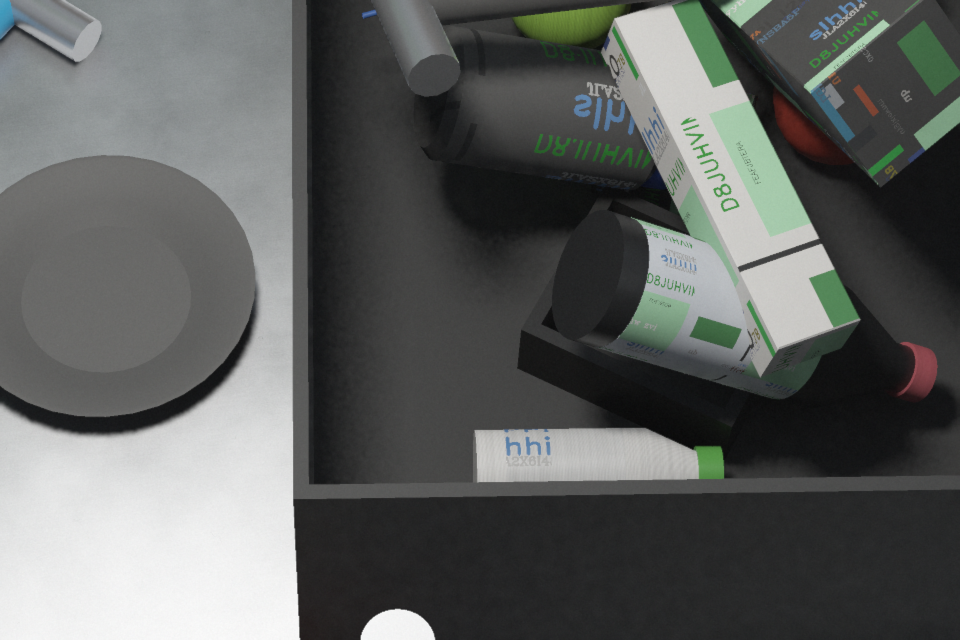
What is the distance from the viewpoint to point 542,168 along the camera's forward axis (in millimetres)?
1505

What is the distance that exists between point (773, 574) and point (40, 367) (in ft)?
1.398

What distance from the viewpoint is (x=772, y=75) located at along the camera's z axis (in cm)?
149.1

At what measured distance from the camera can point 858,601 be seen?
1.374 meters

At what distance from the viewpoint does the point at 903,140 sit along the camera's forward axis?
1.405 meters

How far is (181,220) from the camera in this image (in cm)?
156.6

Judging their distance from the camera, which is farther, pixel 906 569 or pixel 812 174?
pixel 812 174

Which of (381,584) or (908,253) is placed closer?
(381,584)

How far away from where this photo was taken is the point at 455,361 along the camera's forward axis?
1538 millimetres

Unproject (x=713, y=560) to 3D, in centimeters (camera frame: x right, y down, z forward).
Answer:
(11.0, 11.3, 132.6)

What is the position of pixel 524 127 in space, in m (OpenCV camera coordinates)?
(0.023, -0.101, 1.482)

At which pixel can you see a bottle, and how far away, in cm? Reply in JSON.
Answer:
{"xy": [704, 321], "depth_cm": 140.8}

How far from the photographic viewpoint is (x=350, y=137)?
5.271 ft

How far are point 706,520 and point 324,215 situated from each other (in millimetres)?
380

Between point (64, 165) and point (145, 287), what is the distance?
3.32 inches

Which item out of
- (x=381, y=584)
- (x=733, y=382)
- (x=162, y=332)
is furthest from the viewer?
(x=162, y=332)

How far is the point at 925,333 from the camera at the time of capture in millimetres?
1558

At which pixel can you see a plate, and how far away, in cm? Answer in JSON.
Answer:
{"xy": [117, 285], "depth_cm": 155.2}
